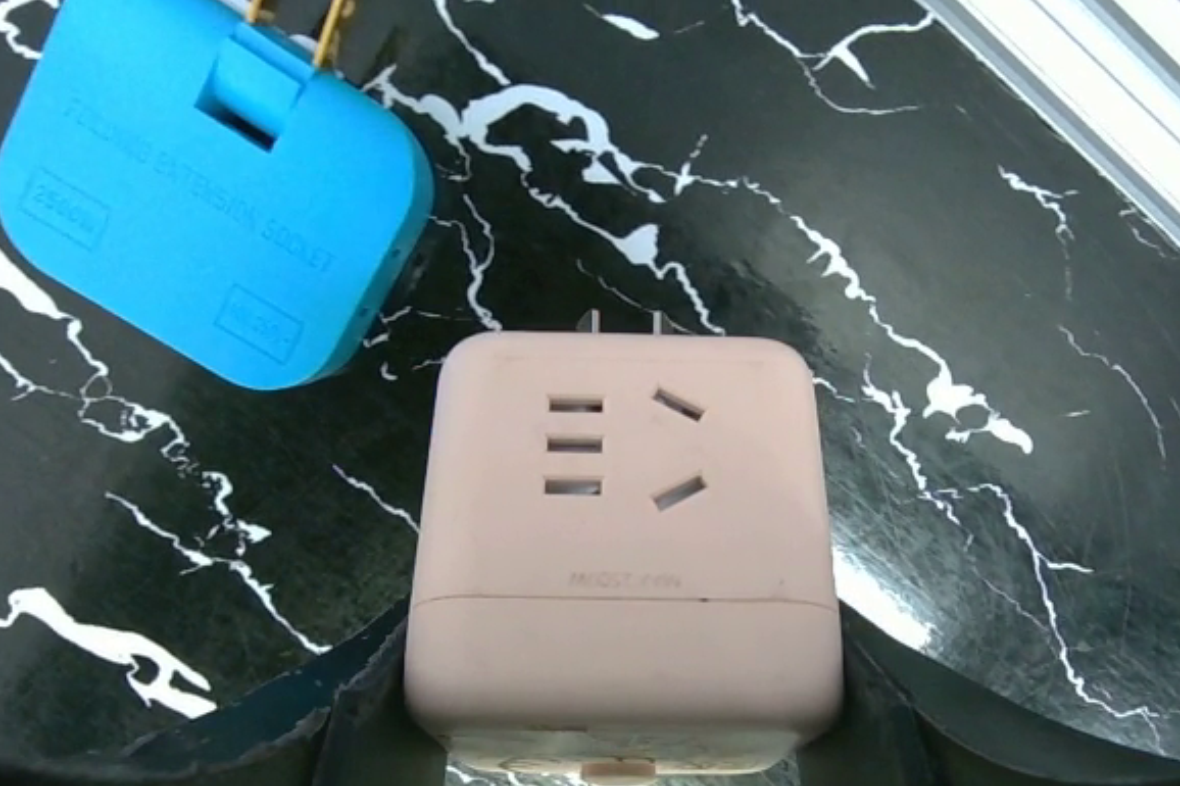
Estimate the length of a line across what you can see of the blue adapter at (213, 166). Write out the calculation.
Real size ~ 5.7 cm
Edge pixels: (124, 319), (287, 40)
Size in the image = sqrt((287 - 124)**2 + (319 - 40)**2) = 323 px
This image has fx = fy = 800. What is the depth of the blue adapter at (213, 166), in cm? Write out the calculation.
Distance from the camera = focal length * real size / size in the image = 800 * 5.7 / 323 = 14.1 cm
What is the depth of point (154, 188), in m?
0.14
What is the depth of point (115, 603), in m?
0.17
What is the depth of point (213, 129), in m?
0.14
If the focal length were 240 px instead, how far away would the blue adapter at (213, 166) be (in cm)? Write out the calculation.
Distance from the camera = focal length * real size / size in the image = 240 * 5.7 / 323 = 4.2 cm
